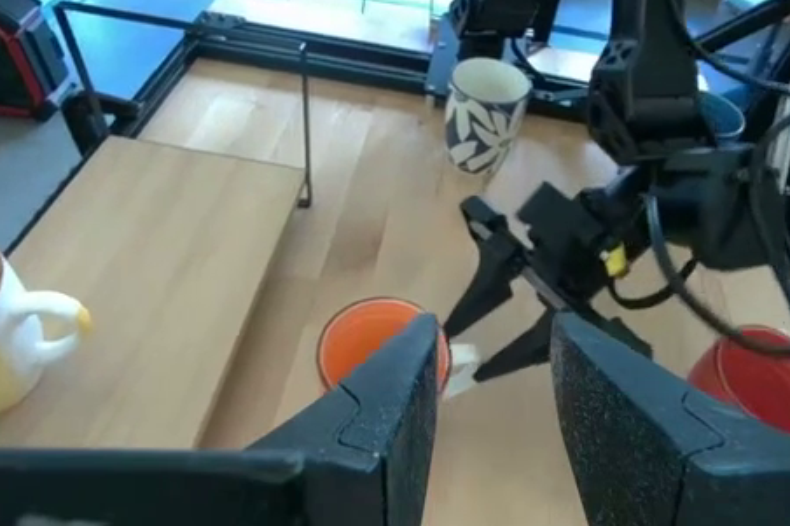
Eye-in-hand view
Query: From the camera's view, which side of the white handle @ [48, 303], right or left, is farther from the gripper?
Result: left
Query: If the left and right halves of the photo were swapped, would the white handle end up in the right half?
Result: yes
